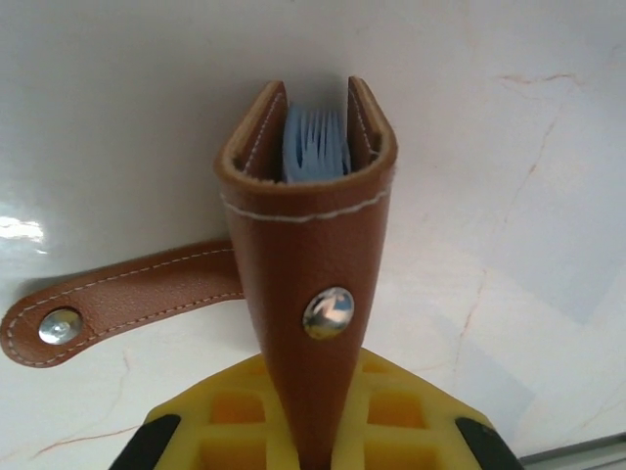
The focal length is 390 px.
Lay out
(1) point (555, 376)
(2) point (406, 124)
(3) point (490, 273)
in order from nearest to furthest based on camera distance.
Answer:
(2) point (406, 124), (3) point (490, 273), (1) point (555, 376)

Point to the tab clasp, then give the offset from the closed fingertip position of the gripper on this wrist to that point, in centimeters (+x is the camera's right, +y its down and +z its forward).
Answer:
(117, 299), offset (-5.3, -1.6, 0.8)

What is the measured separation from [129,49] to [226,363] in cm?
9.7

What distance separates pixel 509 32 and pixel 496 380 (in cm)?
17.8

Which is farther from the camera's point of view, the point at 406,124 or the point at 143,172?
the point at 406,124

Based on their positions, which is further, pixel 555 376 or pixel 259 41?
pixel 555 376

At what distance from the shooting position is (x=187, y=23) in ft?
0.278

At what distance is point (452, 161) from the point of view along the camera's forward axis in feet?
0.436

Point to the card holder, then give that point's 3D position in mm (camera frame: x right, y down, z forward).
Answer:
[307,246], at (0, 1, 47)

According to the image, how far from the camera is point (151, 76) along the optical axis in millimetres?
86

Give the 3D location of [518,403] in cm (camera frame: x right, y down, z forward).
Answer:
(13.1, 10.6, 23.9)

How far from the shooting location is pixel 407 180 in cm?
12.9

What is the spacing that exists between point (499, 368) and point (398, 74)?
0.174 meters

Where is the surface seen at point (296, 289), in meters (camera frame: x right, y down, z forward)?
(-0.002, 0.007, 0.050)

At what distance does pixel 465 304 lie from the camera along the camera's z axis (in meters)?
0.171

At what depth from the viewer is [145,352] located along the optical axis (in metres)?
0.114

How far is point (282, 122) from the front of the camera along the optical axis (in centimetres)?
9.2

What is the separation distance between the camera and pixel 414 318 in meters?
0.161
